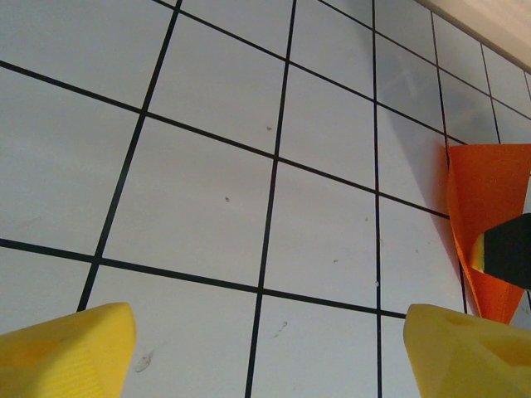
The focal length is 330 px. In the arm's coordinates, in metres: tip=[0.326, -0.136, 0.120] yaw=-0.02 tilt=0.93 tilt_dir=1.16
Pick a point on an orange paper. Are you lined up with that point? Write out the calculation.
Orange paper: at (489, 174)
Where the gripper would land if it went straight down: (180, 324)
Error right in the picture: about 0.286 m
Error up in the picture: about 0.140 m
Picture right, in the arm's axes = (cos(yaw), sin(yaw)) = (cos(-0.02), sin(-0.02)) = (1.000, -0.020)
Picture up, in the arm's axes = (-sin(yaw), cos(yaw)) = (0.020, 1.000)
Move = error right * picture right + error up * picture up = 0.286 * (1.000, -0.020) + 0.140 * (0.020, 1.000) = (0.289, 0.134) m
New position = tip + move = (0.326, -0.136) + (0.289, 0.134) = (0.615, -0.002) m
Distance to move = sqrt(0.289^2 + 0.134^2) = 0.319 m
Lined up (within 0.02 m)? 0.319 >= 0.02, so no
